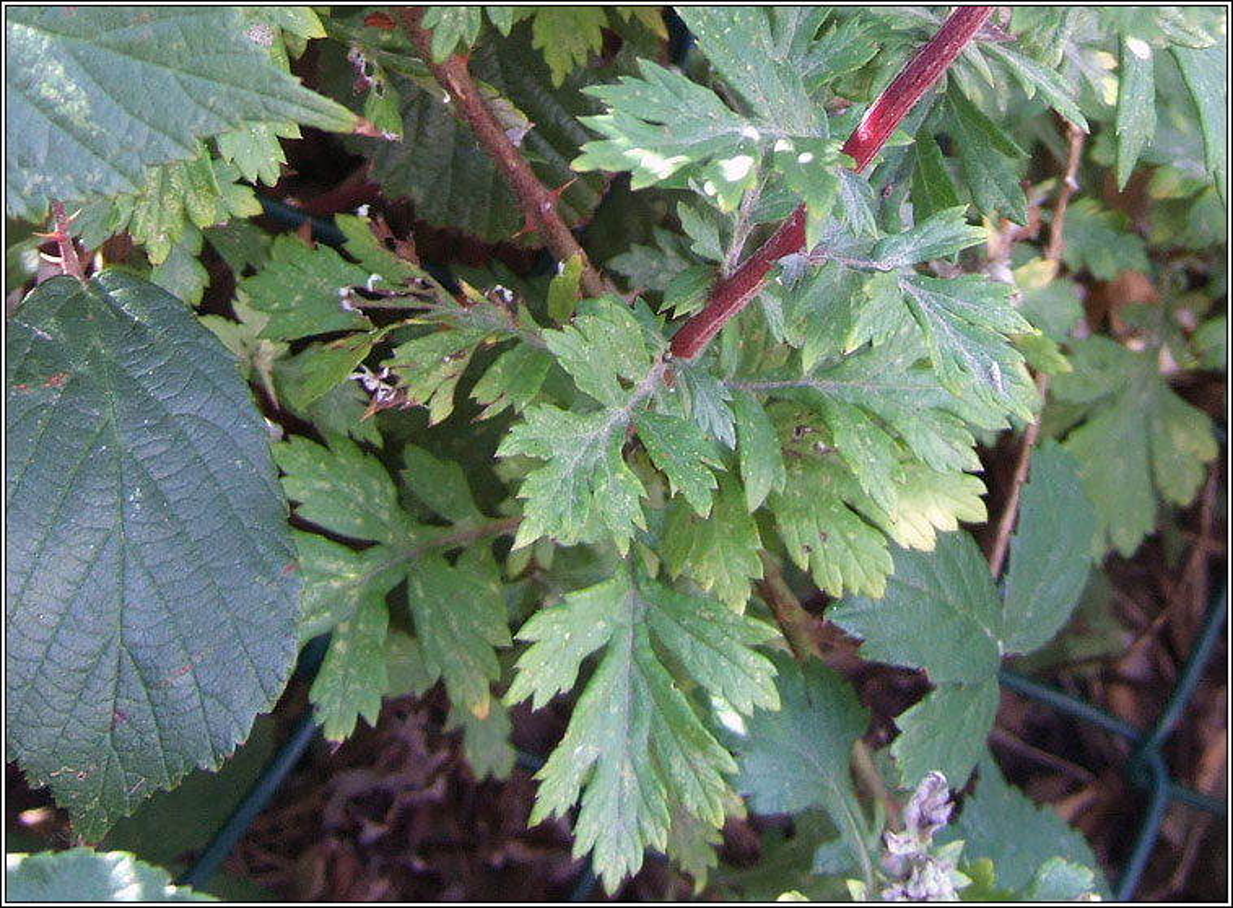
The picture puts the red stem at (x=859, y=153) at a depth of twenty-one centimetres.
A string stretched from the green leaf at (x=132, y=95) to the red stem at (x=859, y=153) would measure nine centimetres.
